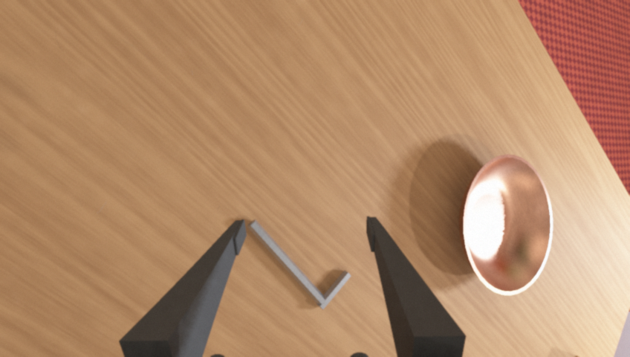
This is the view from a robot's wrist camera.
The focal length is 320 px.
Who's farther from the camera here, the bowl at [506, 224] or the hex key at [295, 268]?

bowl

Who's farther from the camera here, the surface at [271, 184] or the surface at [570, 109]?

surface at [570, 109]

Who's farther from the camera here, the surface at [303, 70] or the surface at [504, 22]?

surface at [504, 22]

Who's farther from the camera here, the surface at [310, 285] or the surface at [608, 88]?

surface at [608, 88]

